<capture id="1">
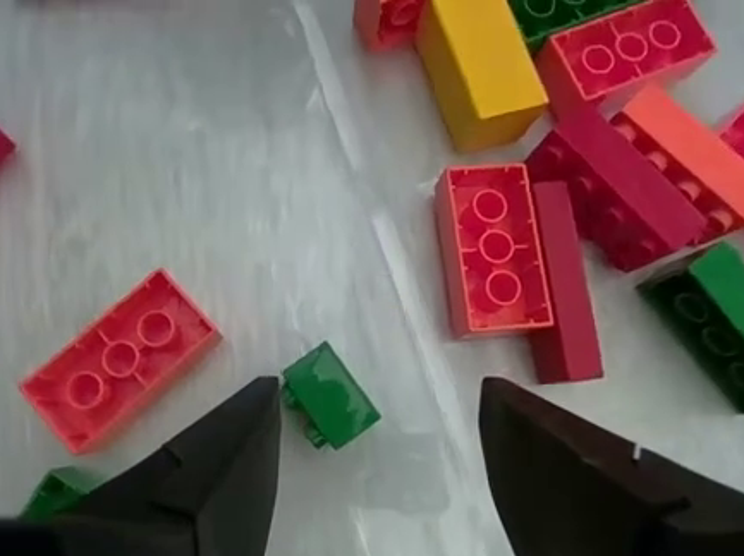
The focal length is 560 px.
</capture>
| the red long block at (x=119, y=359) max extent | 6.5 centimetres |
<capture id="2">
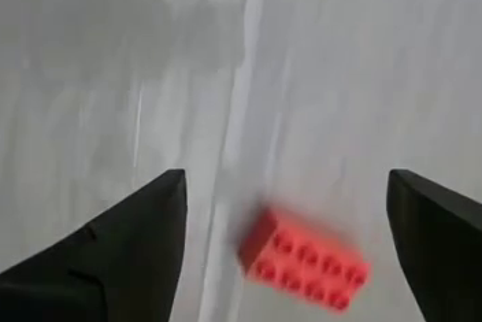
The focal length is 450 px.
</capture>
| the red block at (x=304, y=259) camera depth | 22.5 centimetres |
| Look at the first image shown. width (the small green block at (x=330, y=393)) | 2.1 centimetres |
